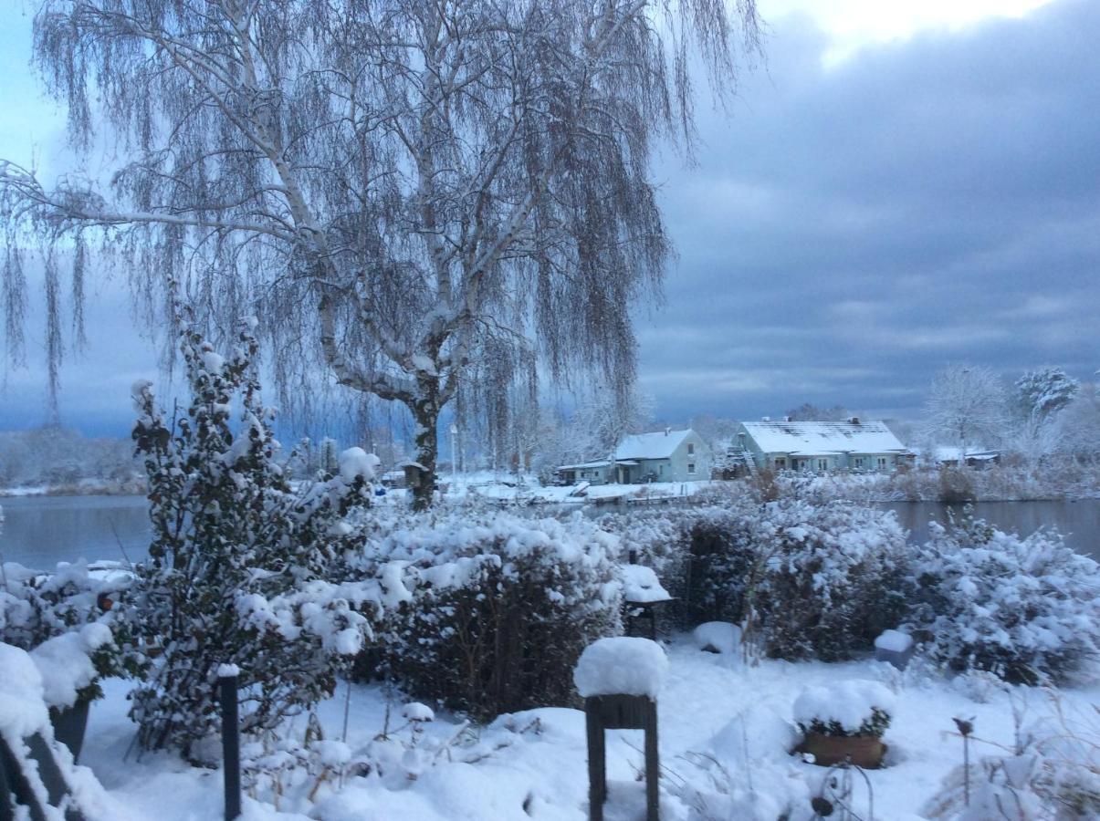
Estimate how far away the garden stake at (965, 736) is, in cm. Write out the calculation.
Edges: (957, 716), (969, 805)
True span ~ 36.1 cm
Apparent span = sqrt((969 - 957)**2 + (805 - 716)**2) = 90 px
Focal length ~ 810 px
Distance from the camera = focal length * true span / apparent span = 810 * 36.1 / 90 = 324.9 cm
